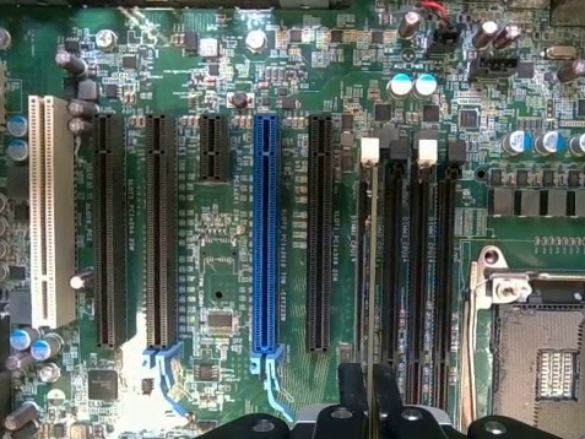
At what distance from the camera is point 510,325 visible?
0.182 m

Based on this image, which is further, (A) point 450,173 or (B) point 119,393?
(B) point 119,393

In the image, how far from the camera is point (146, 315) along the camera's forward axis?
7.42 inches

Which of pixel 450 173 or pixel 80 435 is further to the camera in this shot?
pixel 80 435

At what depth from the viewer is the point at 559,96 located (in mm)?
181

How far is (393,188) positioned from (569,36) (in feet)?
0.299

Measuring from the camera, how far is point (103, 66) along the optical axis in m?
0.195

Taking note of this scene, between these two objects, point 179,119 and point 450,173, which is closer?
point 450,173

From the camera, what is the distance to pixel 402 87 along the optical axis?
0.178 m

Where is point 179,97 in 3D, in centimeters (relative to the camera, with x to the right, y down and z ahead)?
(-4.4, -4.8, 19.4)

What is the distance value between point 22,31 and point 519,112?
0.645ft

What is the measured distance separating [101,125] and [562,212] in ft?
0.581

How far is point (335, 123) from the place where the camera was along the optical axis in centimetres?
18.8

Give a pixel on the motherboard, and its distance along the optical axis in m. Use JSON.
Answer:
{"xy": [221, 287], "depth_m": 0.194}

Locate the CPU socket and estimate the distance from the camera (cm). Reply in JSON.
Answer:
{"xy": [564, 347], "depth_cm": 18.1}

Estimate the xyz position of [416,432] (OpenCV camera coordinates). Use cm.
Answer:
(2.6, 4.4, 9.7)

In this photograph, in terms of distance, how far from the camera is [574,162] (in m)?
0.181

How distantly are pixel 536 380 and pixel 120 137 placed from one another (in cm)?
18.9

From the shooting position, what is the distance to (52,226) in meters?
0.183
